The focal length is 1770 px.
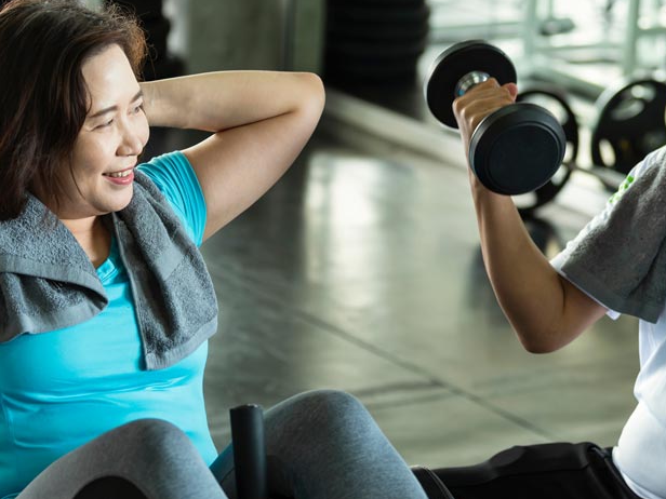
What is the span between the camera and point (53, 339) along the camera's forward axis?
1.84 metres

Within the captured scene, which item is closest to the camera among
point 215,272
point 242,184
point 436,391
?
point 242,184

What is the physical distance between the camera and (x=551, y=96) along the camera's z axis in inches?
180

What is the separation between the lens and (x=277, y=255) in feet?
13.9

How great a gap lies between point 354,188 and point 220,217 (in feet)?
8.93

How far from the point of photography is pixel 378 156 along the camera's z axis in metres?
5.19

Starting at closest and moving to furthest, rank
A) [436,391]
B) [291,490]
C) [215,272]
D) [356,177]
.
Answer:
[291,490] → [436,391] → [215,272] → [356,177]

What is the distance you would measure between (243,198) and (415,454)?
1.09 meters

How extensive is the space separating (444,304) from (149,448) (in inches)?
93.0

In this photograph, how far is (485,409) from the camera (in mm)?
3348

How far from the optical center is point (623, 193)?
2097mm

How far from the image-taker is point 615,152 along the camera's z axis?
15.3 feet

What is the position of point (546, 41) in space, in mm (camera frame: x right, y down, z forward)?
(727, -709, 5995)

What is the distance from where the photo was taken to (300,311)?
151 inches

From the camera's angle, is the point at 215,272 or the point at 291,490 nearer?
the point at 291,490

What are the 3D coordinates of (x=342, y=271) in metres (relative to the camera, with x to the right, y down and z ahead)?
(0.02, 0.05, 4.14)

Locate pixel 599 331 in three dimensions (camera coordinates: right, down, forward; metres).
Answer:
(0.58, 0.18, 3.85)

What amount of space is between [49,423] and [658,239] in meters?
0.72

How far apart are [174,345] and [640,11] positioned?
3.81 metres

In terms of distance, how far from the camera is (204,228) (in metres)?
2.11

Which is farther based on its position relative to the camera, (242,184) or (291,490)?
(242,184)

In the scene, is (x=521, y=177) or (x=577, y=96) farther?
(x=577, y=96)

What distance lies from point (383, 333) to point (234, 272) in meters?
0.49
